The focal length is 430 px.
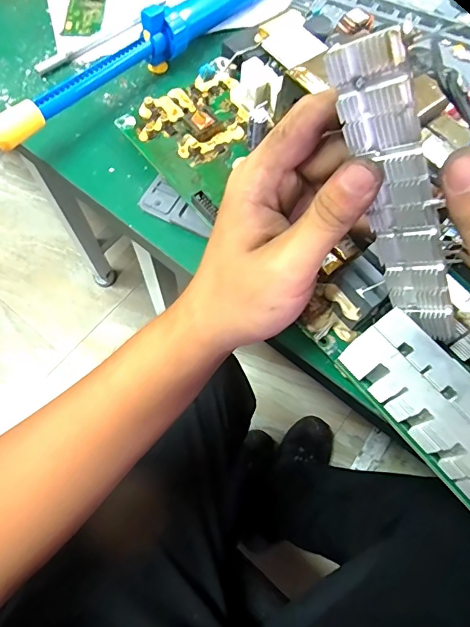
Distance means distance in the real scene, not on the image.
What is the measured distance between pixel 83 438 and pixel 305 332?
14.0 cm

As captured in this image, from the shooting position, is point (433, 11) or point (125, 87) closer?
point (125, 87)

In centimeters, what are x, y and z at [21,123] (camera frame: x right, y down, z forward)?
(-13.6, -12.1, 26.9)

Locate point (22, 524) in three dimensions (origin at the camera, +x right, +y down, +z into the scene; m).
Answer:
(-0.124, 0.123, 0.251)

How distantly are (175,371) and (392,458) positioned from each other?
820mm

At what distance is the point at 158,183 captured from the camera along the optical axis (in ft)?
0.97

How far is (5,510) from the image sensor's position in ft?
0.81

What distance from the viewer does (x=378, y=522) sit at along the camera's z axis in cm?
54.7

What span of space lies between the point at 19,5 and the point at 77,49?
91 mm

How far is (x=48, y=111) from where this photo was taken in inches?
11.17

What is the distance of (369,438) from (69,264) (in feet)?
2.78

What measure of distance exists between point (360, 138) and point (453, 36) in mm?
284

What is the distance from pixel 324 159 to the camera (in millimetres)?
196

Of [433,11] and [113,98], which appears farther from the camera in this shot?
[433,11]

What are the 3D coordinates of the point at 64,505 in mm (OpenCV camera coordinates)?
(-101, 114, 255)

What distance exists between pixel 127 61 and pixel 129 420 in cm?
25.5

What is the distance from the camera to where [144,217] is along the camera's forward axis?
29.0cm

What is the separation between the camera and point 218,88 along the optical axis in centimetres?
32.2

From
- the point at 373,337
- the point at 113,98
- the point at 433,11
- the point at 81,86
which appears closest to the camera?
the point at 373,337

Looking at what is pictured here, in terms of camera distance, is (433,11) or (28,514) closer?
(28,514)

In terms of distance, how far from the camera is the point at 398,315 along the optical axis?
0.23 meters

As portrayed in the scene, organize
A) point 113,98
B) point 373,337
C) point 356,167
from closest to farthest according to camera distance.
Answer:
point 356,167, point 373,337, point 113,98

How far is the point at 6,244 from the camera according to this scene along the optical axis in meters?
1.15
